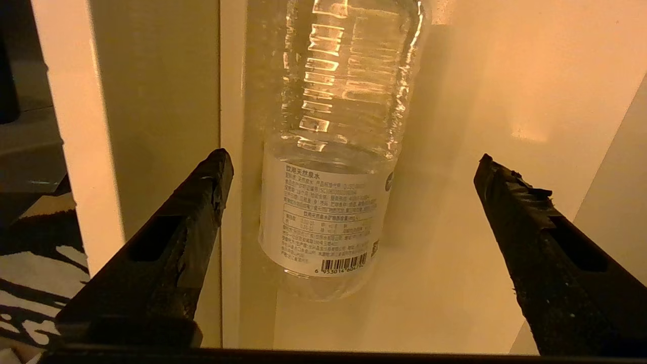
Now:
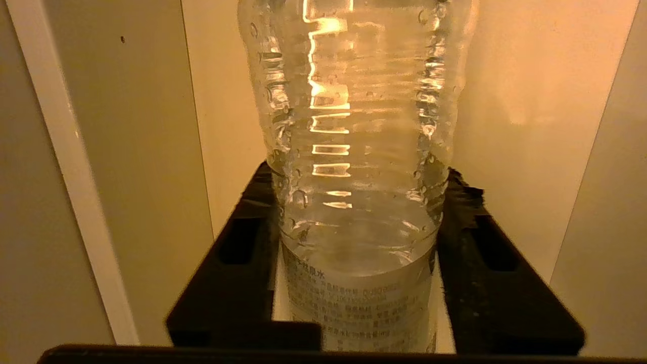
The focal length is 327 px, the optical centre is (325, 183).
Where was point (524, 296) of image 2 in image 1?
on the gripper
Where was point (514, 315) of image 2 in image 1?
on the gripper
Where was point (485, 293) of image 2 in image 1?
on the gripper
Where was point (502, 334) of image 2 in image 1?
on the gripper
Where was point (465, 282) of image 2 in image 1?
on the gripper
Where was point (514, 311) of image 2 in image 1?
on the gripper
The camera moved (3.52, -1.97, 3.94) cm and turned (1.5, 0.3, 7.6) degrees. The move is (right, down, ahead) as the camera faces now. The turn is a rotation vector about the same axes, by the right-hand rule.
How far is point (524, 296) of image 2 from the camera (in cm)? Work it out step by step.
Match in image 1: it moves with the camera, so can't triangulate
Depth by eye ≈ 7.4 cm
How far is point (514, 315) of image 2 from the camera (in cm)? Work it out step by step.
Match in image 1: it moves with the camera, so can't triangulate
Depth by eye ≈ 6.9 cm
